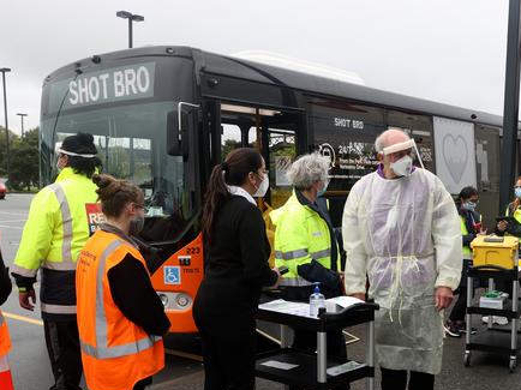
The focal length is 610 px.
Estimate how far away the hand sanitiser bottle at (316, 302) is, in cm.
366.5
